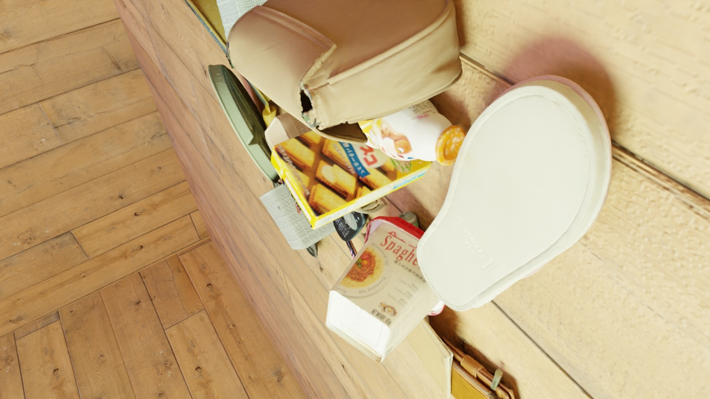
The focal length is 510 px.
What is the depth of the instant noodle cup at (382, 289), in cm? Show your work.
Endpoints: (422, 231), (354, 347)
Actual span ≈ 14.9 cm
Span in pixels = sqrt((422 - 354)^2 + (347 - 231)^2) = 134 px
Distance = focal length * actual span / span in pixels = 510 * 14.9 / 134 = 56.7 cm
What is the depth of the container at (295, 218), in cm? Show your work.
Endpoints: (275, 184), (314, 243)
Actual span ≈ 12.4 cm
Span in pixels = sqrt((314 - 275)^2 + (243 - 184)^2) = 71 px
Distance = focal length * actual span / span in pixels = 510 * 12.4 / 71 = 89.1 cm
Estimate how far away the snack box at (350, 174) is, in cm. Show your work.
Endpoints: (311, 228), (431, 163)
Actual span ≈ 13.7 cm
Span in pixels = sqrt((431 - 311)^2 + (228 - 163)^2) = 136 px
Distance = focal length * actual span / span in pixels = 510 * 13.7 / 136 = 51.4 cm
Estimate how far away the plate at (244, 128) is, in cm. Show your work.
Endpoints: (213, 64), (279, 178)
Actual span ≈ 22.9 cm
Span in pixels = sqrt((279 - 213)^2 + (178 - 64)^2) = 132 px
Distance = focal length * actual span / span in pixels = 510 * 22.9 / 132 = 88.5 cm
